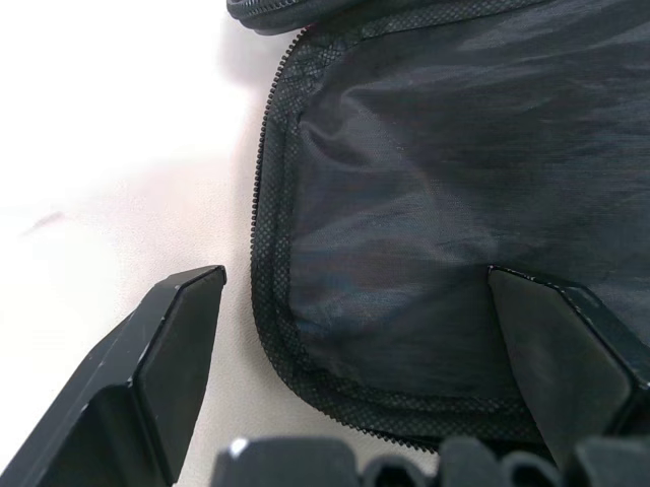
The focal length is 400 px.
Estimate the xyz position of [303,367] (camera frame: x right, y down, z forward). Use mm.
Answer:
(-5, 31, 100)

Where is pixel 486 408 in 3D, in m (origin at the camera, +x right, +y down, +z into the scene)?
(0.034, 0.034, 0.083)

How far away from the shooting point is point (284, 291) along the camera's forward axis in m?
0.10

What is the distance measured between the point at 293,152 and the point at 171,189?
0.132 feet

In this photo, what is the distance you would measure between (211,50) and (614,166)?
0.12 metres

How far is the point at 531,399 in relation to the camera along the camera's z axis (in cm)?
8.3

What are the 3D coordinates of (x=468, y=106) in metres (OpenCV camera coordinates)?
(0.035, -0.034, 0.098)

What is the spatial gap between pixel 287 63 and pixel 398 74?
3.1 cm

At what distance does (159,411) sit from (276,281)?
0.04 metres

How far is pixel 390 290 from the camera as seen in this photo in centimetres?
9.5

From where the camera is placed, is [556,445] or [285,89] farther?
[285,89]

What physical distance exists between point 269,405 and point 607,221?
9.3 cm

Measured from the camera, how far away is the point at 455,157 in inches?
3.89

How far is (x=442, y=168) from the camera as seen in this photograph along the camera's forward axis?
10.0cm

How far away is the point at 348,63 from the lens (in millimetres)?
111

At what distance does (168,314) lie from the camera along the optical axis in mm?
69

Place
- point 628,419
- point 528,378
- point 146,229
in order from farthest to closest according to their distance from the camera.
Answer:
point 146,229
point 528,378
point 628,419

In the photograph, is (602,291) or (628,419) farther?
(602,291)

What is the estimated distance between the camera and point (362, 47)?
11.1 centimetres

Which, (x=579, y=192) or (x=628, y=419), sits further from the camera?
(x=579, y=192)

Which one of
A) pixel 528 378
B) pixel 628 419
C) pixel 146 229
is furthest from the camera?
pixel 146 229

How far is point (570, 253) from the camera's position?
0.09 meters

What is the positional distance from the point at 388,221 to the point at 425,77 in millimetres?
41
